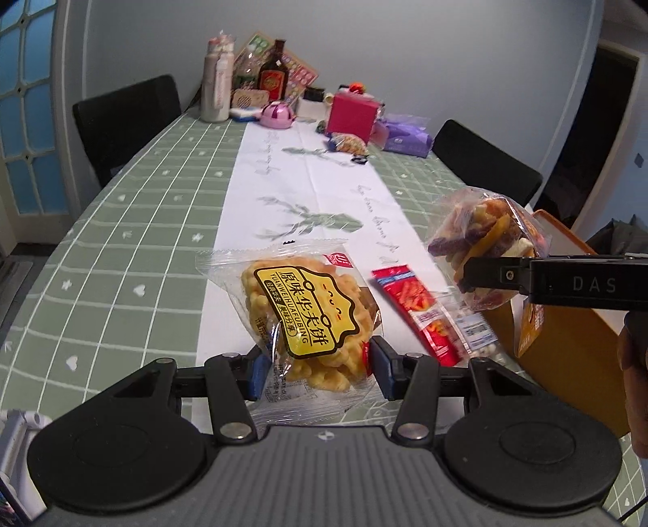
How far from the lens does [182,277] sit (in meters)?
0.299

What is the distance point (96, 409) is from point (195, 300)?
0.235m

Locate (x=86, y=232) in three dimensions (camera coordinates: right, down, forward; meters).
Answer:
(-0.323, -0.053, 0.311)

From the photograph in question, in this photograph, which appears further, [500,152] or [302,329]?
[500,152]

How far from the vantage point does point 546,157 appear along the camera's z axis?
114.4 cm

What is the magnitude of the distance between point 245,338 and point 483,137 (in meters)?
1.272

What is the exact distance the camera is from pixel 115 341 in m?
0.221

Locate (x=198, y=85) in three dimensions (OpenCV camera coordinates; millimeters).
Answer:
(-427, -623, 810)

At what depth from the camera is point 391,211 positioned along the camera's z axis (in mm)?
500

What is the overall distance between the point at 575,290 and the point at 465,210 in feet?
0.328

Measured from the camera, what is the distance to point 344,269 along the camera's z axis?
176 mm

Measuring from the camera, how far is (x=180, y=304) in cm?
27.2

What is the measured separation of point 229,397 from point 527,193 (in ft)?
2.672

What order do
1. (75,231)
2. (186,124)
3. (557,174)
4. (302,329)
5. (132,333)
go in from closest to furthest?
1. (302,329)
2. (132,333)
3. (75,231)
4. (186,124)
5. (557,174)

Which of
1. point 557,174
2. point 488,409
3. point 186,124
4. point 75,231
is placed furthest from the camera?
point 557,174

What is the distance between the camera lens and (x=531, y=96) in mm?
938

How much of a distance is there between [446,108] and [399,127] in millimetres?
424

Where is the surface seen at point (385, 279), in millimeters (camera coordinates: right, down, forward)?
(70, 10, 345)

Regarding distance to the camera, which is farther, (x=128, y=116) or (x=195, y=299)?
(x=128, y=116)

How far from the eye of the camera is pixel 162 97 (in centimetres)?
65.6

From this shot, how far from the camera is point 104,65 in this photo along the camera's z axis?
656mm

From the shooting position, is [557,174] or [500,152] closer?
[500,152]

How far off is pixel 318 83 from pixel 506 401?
105.7 centimetres
